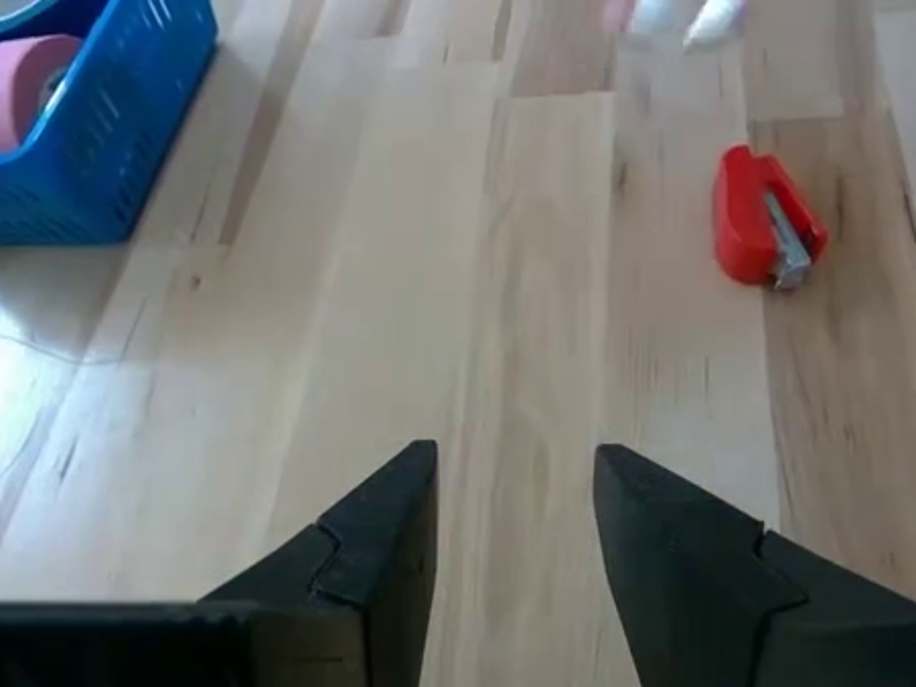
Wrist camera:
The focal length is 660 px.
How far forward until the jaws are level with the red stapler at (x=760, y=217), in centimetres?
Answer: Still 9.4 centimeters.
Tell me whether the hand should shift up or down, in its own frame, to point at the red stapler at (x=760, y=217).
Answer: It's up.
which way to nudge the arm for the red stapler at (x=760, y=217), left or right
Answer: Right, as far as I can tell.
